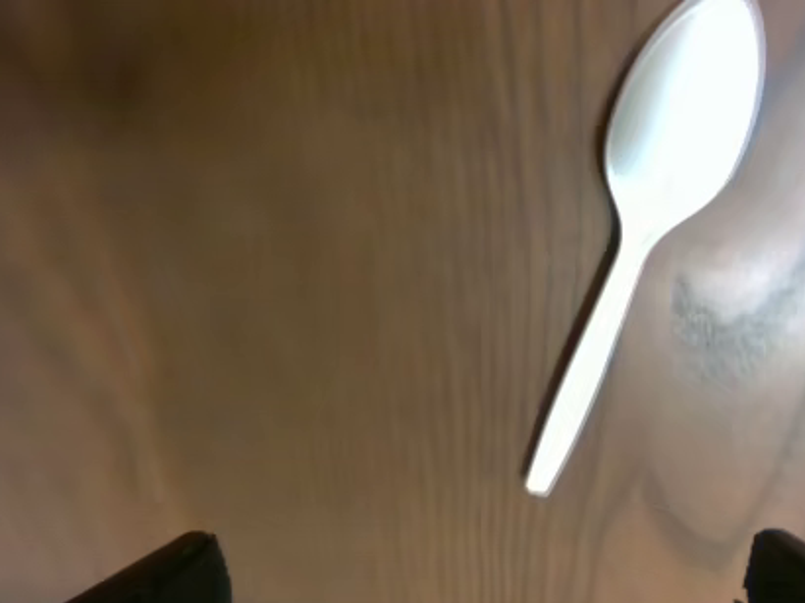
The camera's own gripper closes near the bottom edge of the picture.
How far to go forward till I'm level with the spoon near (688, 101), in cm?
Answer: 10.9 cm.
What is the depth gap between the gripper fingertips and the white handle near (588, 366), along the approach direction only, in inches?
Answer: 4.7 in.
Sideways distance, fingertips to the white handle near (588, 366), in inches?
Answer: 1.4 in to the right.
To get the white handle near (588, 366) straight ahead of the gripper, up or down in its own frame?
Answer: Down.
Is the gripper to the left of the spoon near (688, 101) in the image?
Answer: Yes.
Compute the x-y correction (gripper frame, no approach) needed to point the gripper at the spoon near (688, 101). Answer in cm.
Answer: 5.6 cm to the right, then 6.1 cm up.
